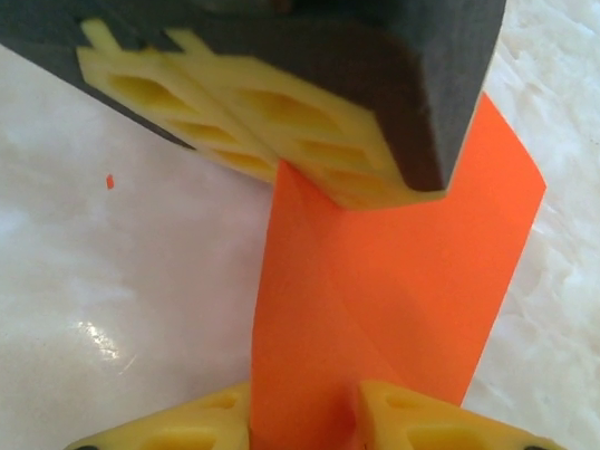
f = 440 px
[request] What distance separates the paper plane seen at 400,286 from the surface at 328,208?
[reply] 35 mm
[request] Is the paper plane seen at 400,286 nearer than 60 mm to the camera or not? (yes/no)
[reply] no
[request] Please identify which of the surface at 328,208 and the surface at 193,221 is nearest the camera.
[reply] the surface at 328,208
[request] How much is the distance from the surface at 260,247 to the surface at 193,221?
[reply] 20 mm
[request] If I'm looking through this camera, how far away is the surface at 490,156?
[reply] 144 mm
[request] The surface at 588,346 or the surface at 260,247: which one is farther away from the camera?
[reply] the surface at 588,346
